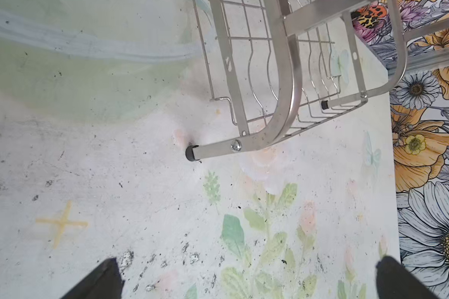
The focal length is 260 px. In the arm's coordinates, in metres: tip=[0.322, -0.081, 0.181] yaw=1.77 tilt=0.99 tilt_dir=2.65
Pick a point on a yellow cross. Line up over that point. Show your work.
Yellow cross: at (62, 222)
Where the gripper would land: (101, 230)
Gap right in the image ≈ -0.028 m
Gap up in the image ≈ 0.008 m
Image right, in the arm's axes = (cos(yaw), sin(yaw)) = (cos(1.77), sin(1.77)) = (-0.198, 0.980)
Image up, in the arm's axes = (-sin(yaw), cos(yaw)) = (-0.980, -0.198)
Move = gap right · image right + gap up · image up = -0.028 · (-0.198, 0.980) + 0.008 · (-0.980, -0.198) = (-0.002, -0.029) m
New position = tip + move = (0.322, -0.081) + (-0.002, -0.029) = (0.320, -0.110) m
Distance to move = √((-0.002)² + (-0.029)²) = 0.029 m
Lined up already (within 0.02 m)? 0.029 ≥ 0.02, so no
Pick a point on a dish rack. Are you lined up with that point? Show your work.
Dish rack: at (273, 15)
Where the gripper would land: (101, 230)
Gap right in the image ≈ 0.045 m
Gap up in the image ≈ 0.133 m
Image right, in the arm's axes = (cos(yaw), sin(yaw)) = (cos(1.77), sin(1.77)) = (-0.198, 0.980)
Image up, in the arm's axes = (-sin(yaw), cos(yaw)) = (-0.980, -0.198)
Move = gap right · image right + gap up · image up = 0.045 · (-0.198, 0.980) + 0.133 · (-0.980, -0.198) = (-0.139, 0.018) m
New position = tip + move = (0.322, -0.081) + (-0.139, 0.018) = (0.183, -0.063) m
Distance to move = √((-0.139)² + 0.018²) = 0.140 m
Lined up (within 0.02 m)? 0.140 ≥ 0.02, so no
